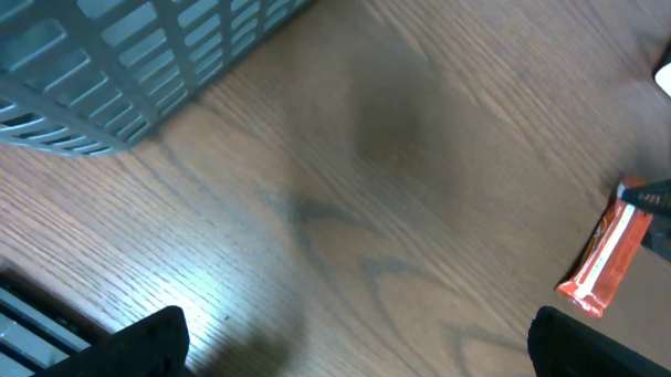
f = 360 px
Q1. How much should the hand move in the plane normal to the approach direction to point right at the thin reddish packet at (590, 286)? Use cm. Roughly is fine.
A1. 25 cm to the right, 18 cm down.

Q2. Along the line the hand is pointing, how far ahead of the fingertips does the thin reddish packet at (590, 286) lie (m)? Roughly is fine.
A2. 0.23 m.

